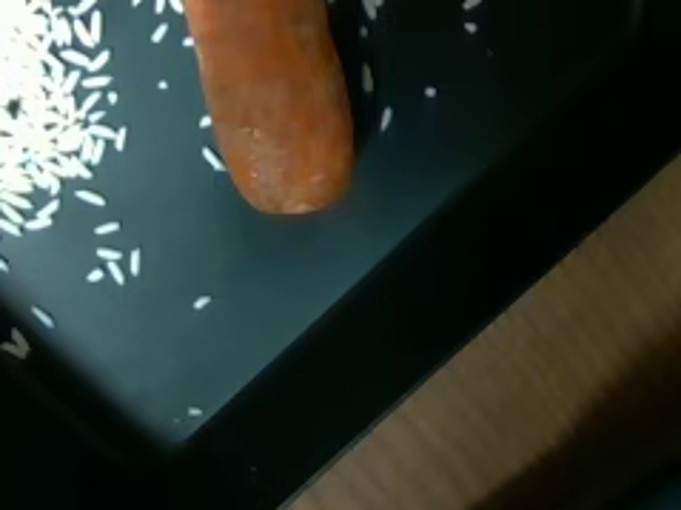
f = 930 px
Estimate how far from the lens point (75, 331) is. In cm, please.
21.2
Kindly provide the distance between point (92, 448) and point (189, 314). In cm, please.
4.0
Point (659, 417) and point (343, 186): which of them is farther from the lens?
point (659, 417)
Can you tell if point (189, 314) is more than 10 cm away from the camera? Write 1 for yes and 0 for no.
1
